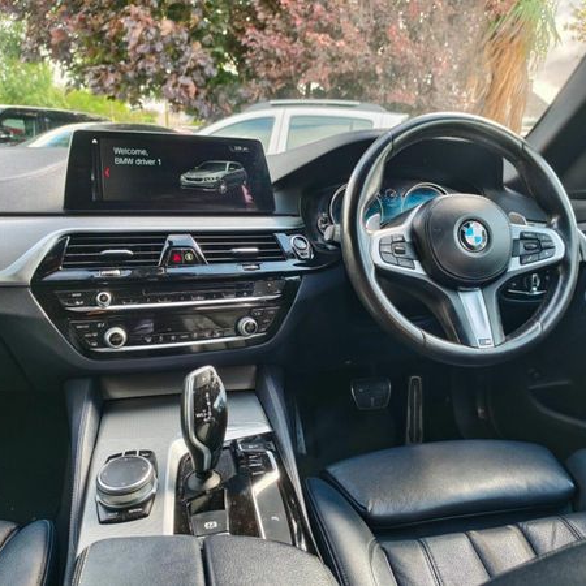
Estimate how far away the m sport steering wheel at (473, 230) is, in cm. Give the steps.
Opposite edges: (462, 113), (462, 365)
Actual size ≈ 37.6 cm
Size in pixels = 365 − 113 = 252 px
Focal length ≈ 520 px
Distance = focal length × actual size / size in pixels = 520 × 37.6 / 252 = 77.6 cm
